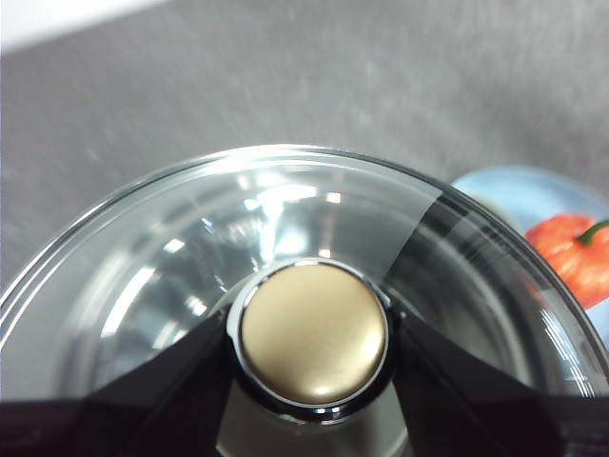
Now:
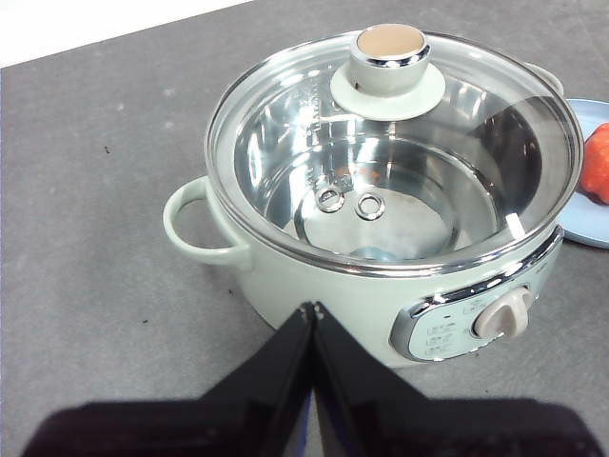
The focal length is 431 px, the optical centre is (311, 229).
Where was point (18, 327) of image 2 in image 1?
out of view
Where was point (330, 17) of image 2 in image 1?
[216, 38]
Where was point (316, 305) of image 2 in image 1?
on the gripper
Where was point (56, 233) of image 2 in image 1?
out of view
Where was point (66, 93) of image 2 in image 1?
out of view
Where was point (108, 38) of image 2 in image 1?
out of view
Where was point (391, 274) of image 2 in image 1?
out of view
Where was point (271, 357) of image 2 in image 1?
on the gripper
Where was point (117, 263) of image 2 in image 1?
out of view
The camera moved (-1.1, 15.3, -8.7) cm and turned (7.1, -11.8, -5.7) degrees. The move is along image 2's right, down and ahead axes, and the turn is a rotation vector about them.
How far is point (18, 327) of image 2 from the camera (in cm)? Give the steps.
Match in image 1: out of view, so can't triangulate
Depth by eye: about 36.7 cm
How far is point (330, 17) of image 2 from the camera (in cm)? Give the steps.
Match in image 1: (216, 38)
Lens distortion: small
Corrected for the turn = (216, 38) rotated by (-7.1, 11.8, 5.7) degrees = (324, 98)
Parallax in y = 98 - 17 = 81 px
Pixels from centre = 98 - 229 = -131 px
Depth = (focal length * move down - pixels from centre * move ahead) / parallax = (431 * 15.3 - (-131) * (-8.7)) / 81 = (6594.3 - 1139.7) / 81 = 5454.6 / 81 = 67.3 cm
